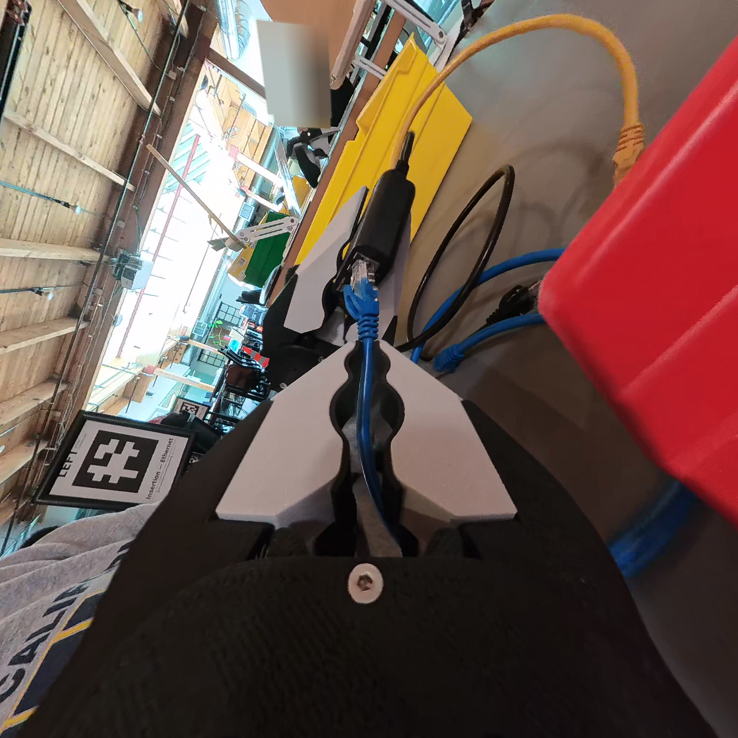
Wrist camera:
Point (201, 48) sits 489.6 cm from the camera.
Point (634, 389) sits 5.5 cm from the camera.
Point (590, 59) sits 22.0 cm from the camera.
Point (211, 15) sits 487.9 cm from the camera.
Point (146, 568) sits 5.6 cm from the camera.
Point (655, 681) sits 4.3 cm from the camera.
